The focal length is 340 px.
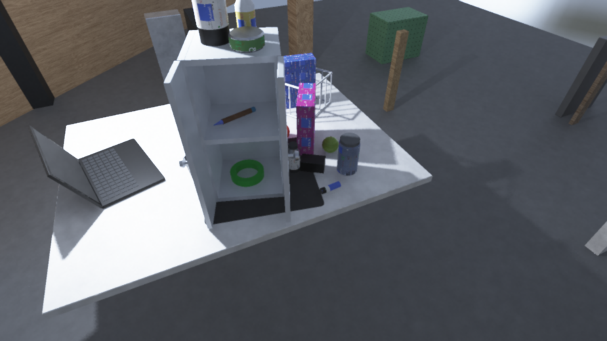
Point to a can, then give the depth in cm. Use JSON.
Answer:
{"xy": [246, 39], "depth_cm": 77.1}

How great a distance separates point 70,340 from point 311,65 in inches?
63.97

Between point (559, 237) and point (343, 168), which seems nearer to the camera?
point (343, 168)

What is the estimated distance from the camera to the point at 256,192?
1083 mm

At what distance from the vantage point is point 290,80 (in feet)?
4.618

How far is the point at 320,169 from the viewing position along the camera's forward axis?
1162mm

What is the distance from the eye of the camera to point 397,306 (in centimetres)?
163.9

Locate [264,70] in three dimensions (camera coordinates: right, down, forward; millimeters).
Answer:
(-115, -296, 999)

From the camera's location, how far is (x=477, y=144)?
2605 mm

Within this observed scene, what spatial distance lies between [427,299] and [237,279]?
0.959 metres

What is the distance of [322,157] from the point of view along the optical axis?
1173mm

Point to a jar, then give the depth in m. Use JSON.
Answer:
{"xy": [348, 153], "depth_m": 1.095}

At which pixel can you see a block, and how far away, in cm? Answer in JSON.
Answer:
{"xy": [312, 163], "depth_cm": 115.0}

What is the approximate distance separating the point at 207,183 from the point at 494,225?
177.8 cm

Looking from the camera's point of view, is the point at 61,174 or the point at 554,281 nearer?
the point at 61,174

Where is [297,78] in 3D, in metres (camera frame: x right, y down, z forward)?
(-0.027, -0.384, 1.412)

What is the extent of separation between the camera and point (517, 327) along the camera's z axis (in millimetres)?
1560

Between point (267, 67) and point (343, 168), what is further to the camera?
point (343, 168)

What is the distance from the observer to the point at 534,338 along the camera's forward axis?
152.3 centimetres

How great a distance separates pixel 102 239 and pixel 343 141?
0.771m
